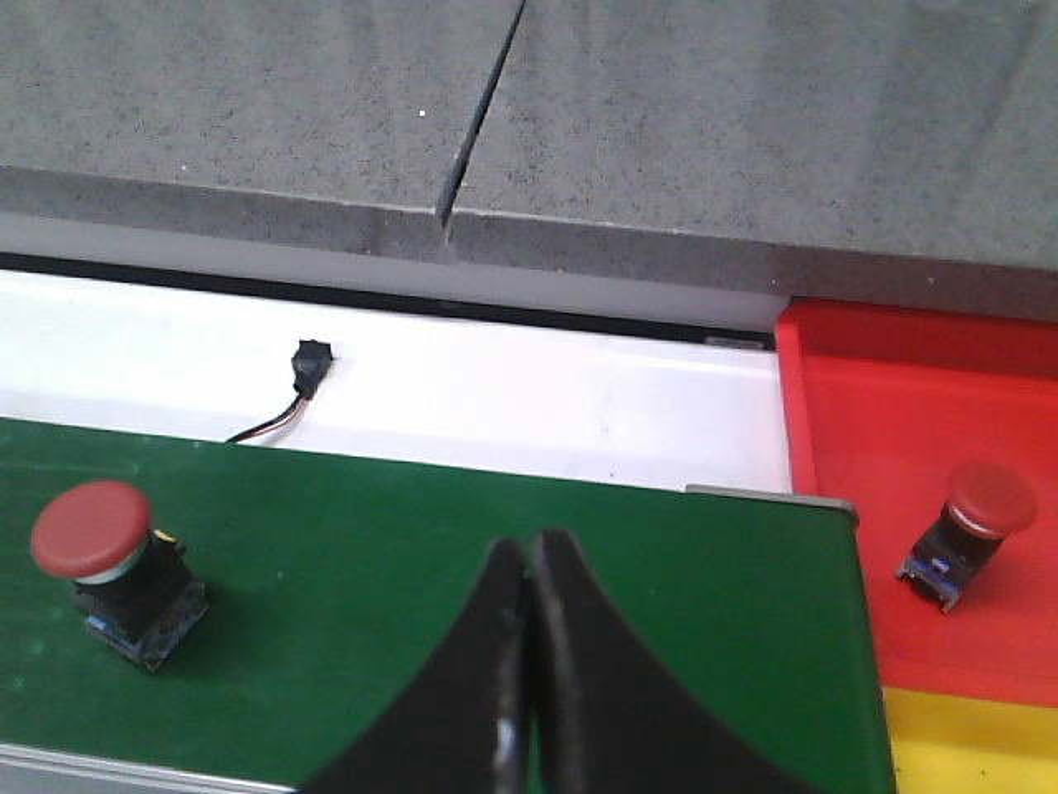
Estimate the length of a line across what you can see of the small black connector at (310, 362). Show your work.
True span ≈ 3.5 cm
Edge pixels: (297, 391), (320, 343)
Span in pixels = √((320 − 297)² + (391 − 343)²) = 53 px
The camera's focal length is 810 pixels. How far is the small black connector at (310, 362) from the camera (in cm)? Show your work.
Distance from the camera = focal length × true span / span in pixels = 810 × 3.5 / 53 = 53.5 cm
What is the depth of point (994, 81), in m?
0.601
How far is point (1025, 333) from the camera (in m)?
0.499
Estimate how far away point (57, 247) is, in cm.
57.7
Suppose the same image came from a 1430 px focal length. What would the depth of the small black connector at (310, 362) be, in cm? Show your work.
Distance from the camera = focal length × true span / span in pixels = 1430 × 3.5 / 53 = 94.4 cm
